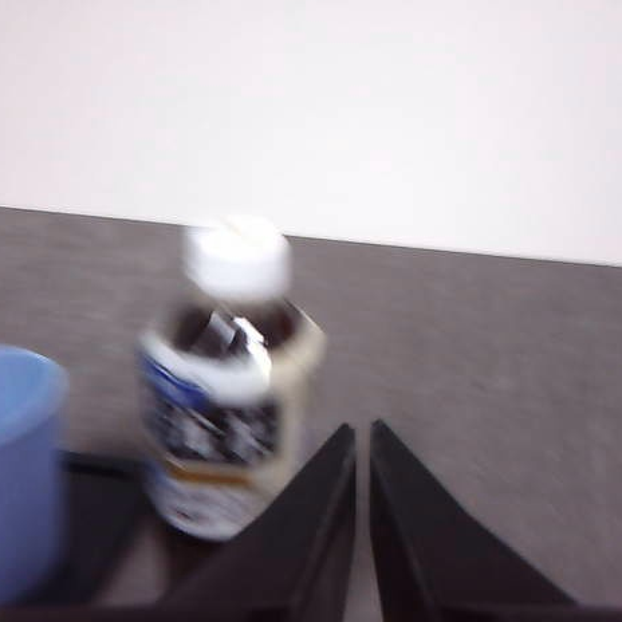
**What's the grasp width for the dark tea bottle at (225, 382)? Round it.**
6 cm

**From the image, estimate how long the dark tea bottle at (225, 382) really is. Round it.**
12 cm

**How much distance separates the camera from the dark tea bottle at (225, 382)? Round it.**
19 cm

